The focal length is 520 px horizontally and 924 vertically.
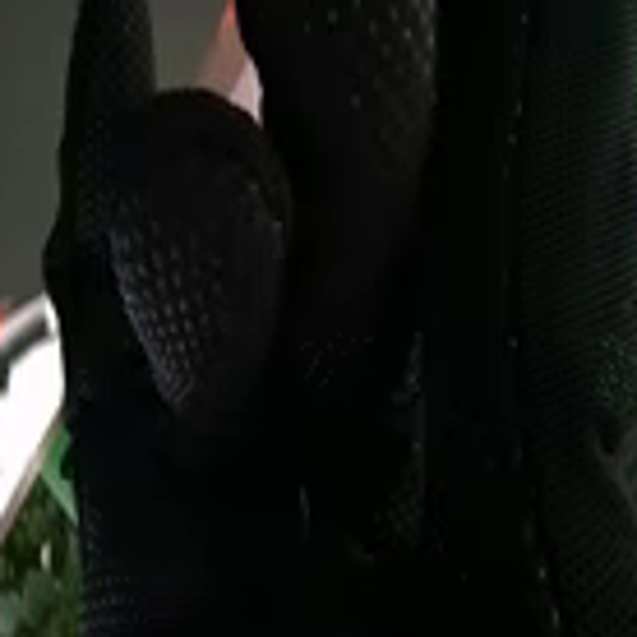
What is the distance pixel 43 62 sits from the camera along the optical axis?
165mm

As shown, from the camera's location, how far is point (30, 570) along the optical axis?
281.1cm

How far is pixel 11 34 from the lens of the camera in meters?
0.145

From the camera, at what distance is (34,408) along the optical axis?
0.364 metres

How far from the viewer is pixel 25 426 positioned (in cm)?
36.9

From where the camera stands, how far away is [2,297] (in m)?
0.223

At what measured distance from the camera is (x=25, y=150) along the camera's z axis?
18.1 centimetres
